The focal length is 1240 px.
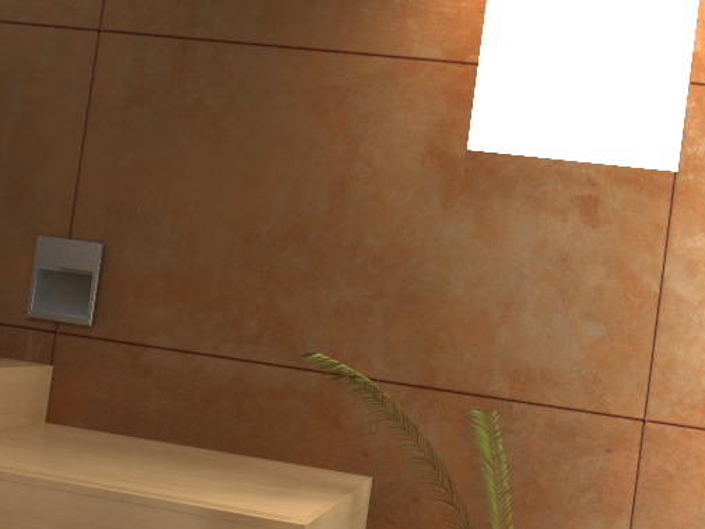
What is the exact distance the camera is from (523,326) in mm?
3646

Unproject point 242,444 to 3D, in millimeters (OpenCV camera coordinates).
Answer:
(-334, 546, 3758)

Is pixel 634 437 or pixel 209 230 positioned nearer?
pixel 634 437

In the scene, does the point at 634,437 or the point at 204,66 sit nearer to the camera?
the point at 634,437

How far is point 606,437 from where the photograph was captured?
359 centimetres

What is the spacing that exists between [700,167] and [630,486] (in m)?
0.93

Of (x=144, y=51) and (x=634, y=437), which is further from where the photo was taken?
(x=144, y=51)

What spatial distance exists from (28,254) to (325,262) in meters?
0.96

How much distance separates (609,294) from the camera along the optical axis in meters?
3.61

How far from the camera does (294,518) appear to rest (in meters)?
2.77

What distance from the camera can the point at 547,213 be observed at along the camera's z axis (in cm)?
366

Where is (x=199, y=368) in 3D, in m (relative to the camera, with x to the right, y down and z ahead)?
(-0.47, 0.32, 3.80)

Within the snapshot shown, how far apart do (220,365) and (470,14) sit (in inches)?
51.2

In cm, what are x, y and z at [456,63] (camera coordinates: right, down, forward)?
(31, -60, 373)

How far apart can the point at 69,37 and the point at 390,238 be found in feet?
4.04

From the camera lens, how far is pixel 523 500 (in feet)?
11.9

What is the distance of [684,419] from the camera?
11.7 feet

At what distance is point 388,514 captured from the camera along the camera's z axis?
3676 millimetres

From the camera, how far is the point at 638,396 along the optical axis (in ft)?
11.8

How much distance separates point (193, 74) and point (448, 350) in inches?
45.8

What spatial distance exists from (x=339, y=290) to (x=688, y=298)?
3.30 feet
